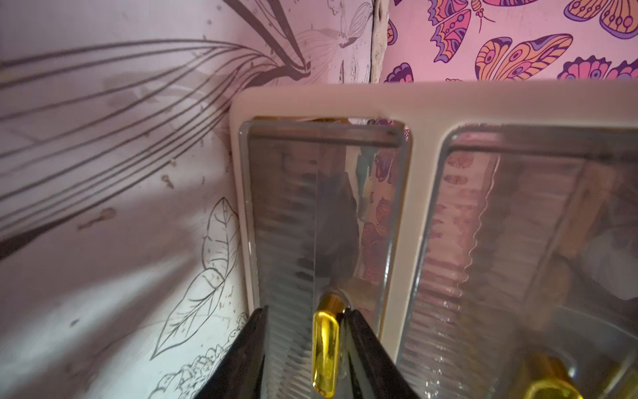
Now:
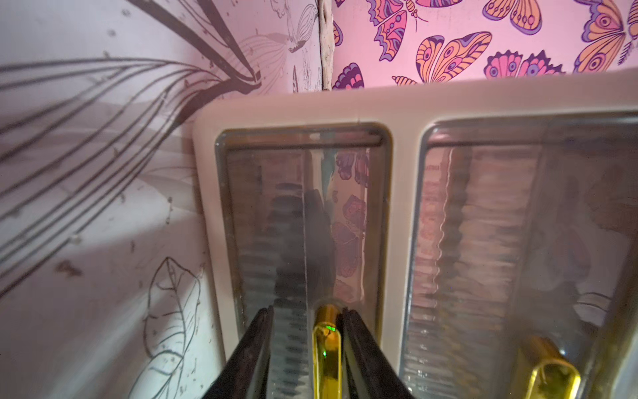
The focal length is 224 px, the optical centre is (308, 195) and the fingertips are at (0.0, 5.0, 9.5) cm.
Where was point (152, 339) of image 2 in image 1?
[207, 255]
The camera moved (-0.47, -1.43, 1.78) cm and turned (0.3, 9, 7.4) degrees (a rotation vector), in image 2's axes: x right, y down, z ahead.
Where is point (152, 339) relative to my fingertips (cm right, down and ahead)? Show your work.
Match in image 1: (207, 255)
Lens distortion: small
Corrected for the turn = (207, 255) rotated by (-0.3, -9, -7.4) degrees = (171, 278)
Shift in y = 278 - 339 = -61 px
Pixels from centre = 278 - 195 = 83 px
Depth = (focal length * move down - pixels from centre * move ahead) / shift = (224 * (-1.43) - 83 * 1.78) / (-61) = (-320.32 - 147.74) / (-61) = -468.06 / (-61) = 7.7 cm
Right of the camera: about -5.3 cm
Down from the camera: about 4.6 cm
Offset = (right, down, depth) - fingertips = (-5.3, 4.6, 7.7) - (0.0, 5.0, 9.5) = (-5.3, -0.4, -1.8) cm
Between the fingers? no
